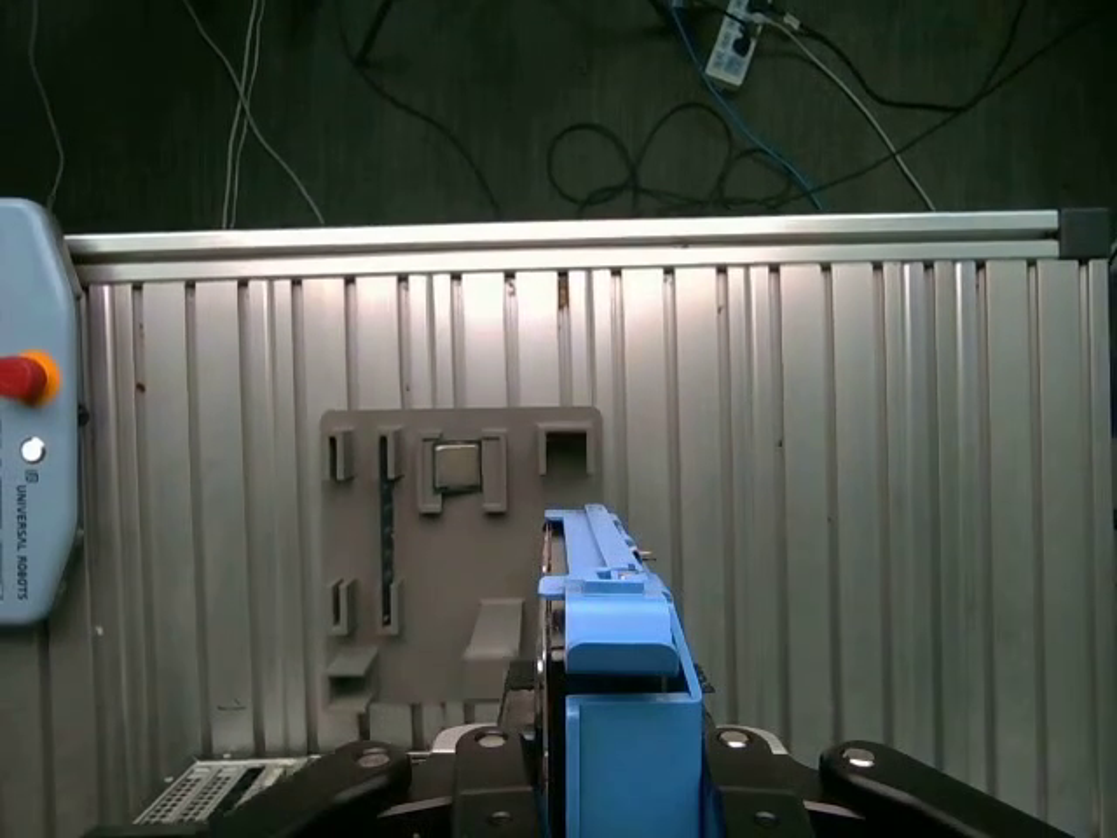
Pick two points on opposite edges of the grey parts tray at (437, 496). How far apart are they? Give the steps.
Real size ≈ 21.5 cm
Edge pixels: (461, 411), (464, 699)
Size in the image = √((464 − 461)² + (699 − 411)²) = 288 px
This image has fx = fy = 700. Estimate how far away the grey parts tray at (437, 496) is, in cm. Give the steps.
Distance from the camera = focal length × real size / size in the image = 700 × 21.5 / 288 = 52.3 cm
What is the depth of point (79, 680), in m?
0.516
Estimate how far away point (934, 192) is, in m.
1.370
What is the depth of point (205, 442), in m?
0.517
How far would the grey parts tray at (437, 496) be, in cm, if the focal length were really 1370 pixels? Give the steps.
Distance from the camera = focal length × real size / size in the image = 1370 × 21.5 / 288 = 102.3 cm
